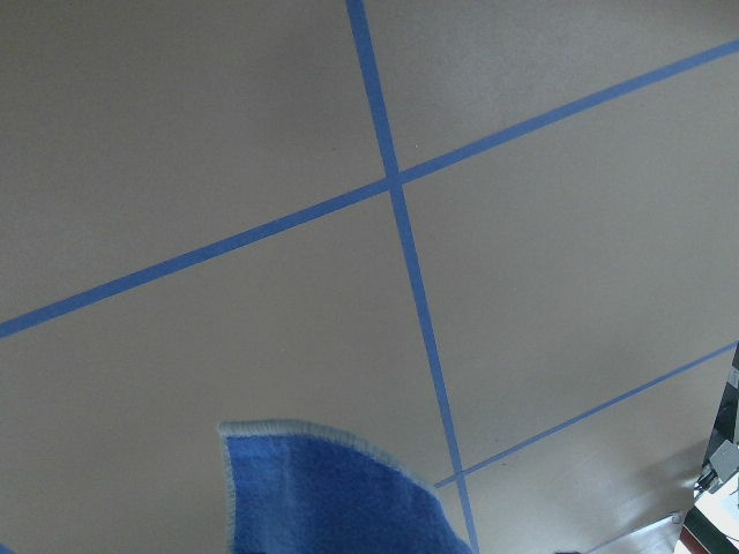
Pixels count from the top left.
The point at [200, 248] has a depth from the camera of 35.6cm.
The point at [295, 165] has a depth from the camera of 34.8cm.
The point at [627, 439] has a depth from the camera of 72.3cm.
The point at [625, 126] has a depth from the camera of 42.7cm.
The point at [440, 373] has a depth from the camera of 51.1cm.
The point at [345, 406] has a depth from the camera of 48.9cm.
